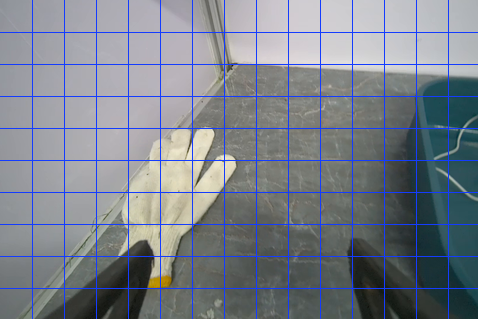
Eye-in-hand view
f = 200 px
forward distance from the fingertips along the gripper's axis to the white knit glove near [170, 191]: 14.1 centimeters
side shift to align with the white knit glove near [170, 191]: 9.5 centimeters left
